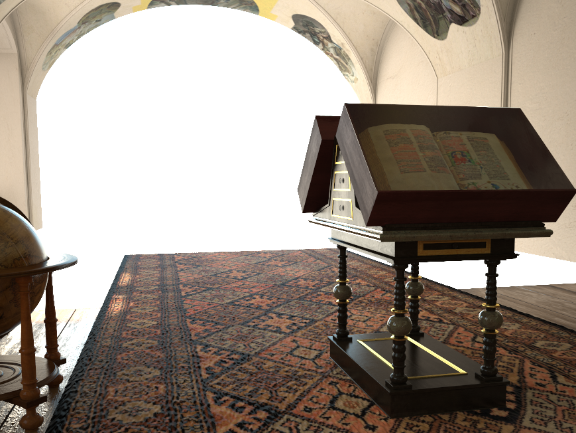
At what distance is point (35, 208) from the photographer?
1869cm

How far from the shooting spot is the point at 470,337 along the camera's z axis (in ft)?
17.9

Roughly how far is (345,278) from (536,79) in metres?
8.90

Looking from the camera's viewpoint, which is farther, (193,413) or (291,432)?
(193,413)

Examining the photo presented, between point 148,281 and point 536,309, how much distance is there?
5.32 m

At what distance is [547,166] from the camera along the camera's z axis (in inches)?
140

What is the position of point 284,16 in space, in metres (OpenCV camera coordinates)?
(-0.11, -6.73, 20.22)

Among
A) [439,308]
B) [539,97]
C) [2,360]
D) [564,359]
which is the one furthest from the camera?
[539,97]

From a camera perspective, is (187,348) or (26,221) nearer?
(26,221)

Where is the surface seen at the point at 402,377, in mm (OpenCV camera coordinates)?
(713, 999, 3602)

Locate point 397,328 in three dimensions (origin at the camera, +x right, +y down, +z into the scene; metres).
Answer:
(0.67, 0.68, 3.56)

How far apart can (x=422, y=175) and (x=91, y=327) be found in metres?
4.15

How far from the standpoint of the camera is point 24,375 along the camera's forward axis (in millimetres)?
3472

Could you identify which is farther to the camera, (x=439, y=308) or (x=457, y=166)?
(x=439, y=308)

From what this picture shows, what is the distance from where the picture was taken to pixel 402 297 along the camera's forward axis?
3.59 m

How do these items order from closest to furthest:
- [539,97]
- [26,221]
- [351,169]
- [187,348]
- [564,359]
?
[351,169], [26,221], [564,359], [187,348], [539,97]

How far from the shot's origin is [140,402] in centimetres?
389

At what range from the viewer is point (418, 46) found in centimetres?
1699

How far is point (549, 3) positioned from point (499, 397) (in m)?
9.93

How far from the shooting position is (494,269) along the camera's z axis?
3.72 meters

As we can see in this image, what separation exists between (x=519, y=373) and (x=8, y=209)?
3806 mm

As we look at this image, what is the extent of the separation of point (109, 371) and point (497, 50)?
11.3 m
